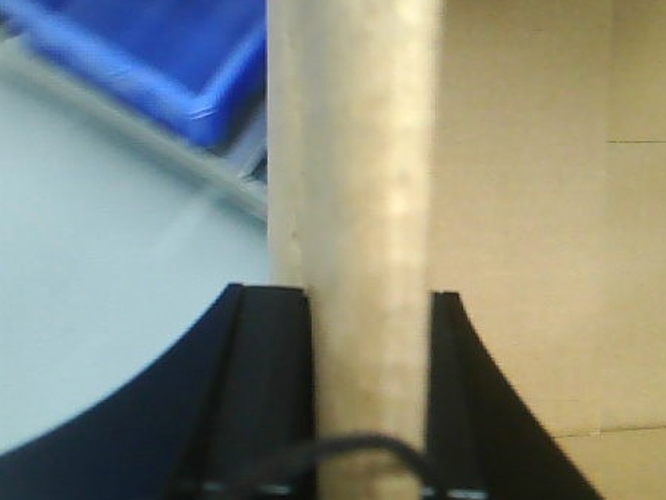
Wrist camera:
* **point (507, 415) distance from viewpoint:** 9 cm
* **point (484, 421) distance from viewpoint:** 8 cm
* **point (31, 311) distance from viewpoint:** 113 cm
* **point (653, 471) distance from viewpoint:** 32 cm
